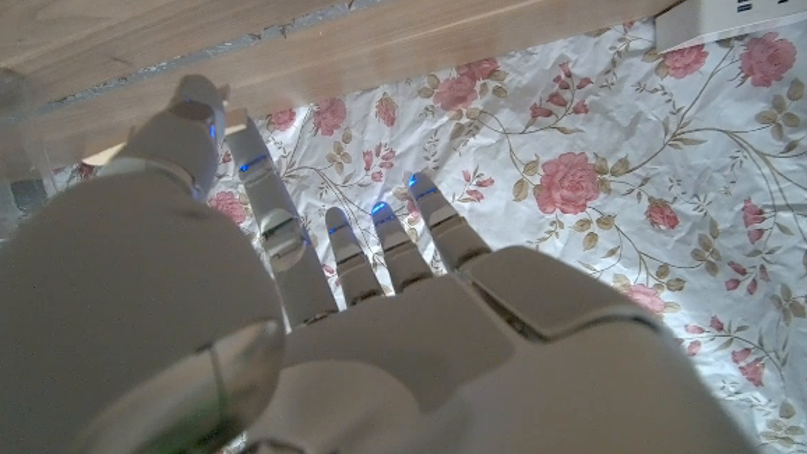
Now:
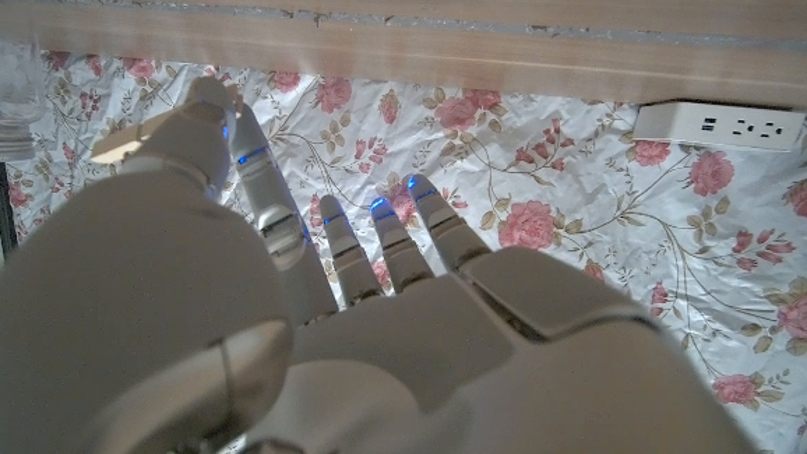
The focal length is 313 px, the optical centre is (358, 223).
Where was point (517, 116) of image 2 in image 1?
[520, 75]
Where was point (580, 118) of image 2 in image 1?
[589, 53]
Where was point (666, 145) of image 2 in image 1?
[701, 47]
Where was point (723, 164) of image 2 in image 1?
[779, 44]
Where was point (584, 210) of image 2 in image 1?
[626, 146]
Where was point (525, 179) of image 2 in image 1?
[549, 134]
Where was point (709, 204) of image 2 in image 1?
[779, 93]
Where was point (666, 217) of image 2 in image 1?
[729, 124]
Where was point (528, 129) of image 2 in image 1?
[536, 83]
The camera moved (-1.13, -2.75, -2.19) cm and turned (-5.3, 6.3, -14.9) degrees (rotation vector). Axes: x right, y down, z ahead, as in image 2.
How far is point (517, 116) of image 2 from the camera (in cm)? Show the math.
Same point in image 1: (520, 75)
Lens distortion: small, but non-square pixels can throw off triangulation
Estimated depth ≈ 48.5 cm
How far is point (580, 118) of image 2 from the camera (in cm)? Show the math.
Same point in image 1: (589, 53)
Lens distortion: small, but non-square pixels can throw off triangulation
Estimated depth ≈ 47.8 cm
